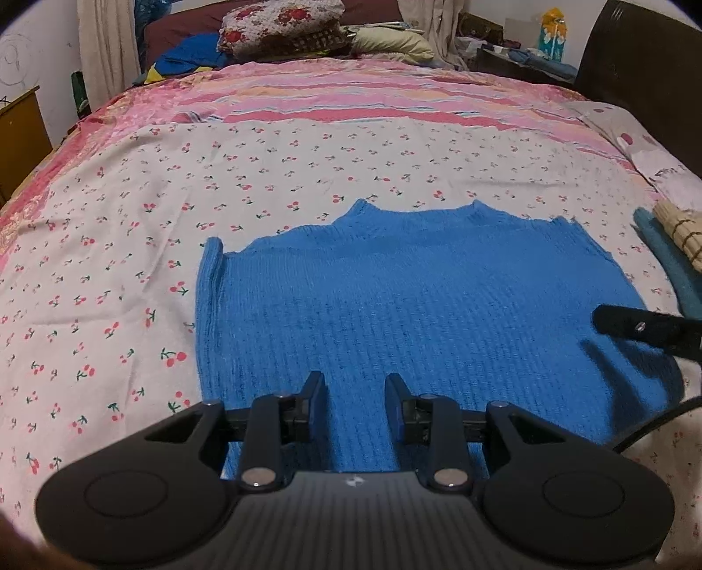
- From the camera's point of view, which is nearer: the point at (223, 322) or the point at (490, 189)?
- The point at (223, 322)
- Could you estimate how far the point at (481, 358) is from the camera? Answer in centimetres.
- 17.9 cm
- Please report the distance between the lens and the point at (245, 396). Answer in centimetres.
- 15.9 cm
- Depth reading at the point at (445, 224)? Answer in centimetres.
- 29.0 cm
